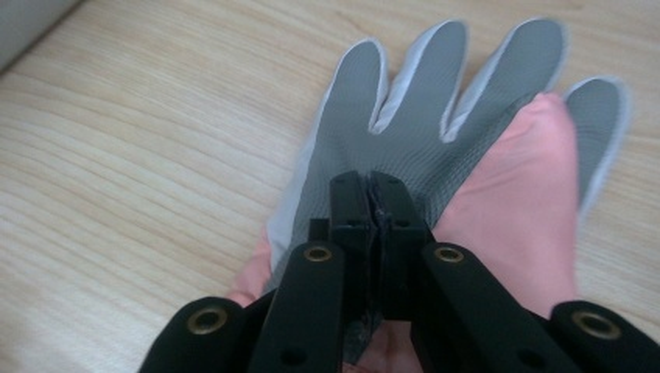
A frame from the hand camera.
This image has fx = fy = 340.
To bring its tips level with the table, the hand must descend 1 inch.
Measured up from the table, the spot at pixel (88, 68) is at 0 inches.
